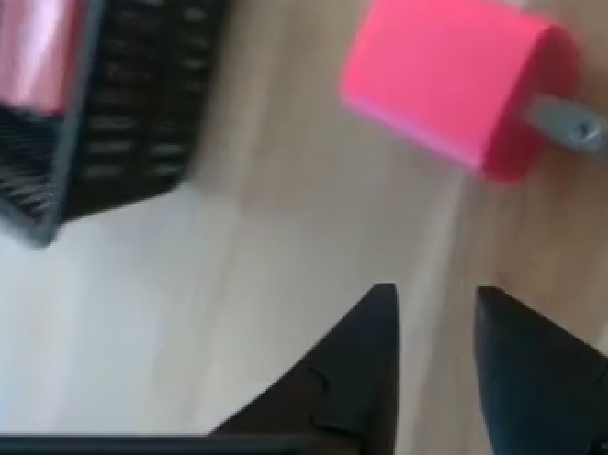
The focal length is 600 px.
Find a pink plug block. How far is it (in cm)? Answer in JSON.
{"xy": [456, 59], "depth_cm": 11.8}
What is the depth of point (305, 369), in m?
0.07
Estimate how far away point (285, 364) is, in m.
0.18
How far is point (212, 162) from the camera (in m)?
0.20
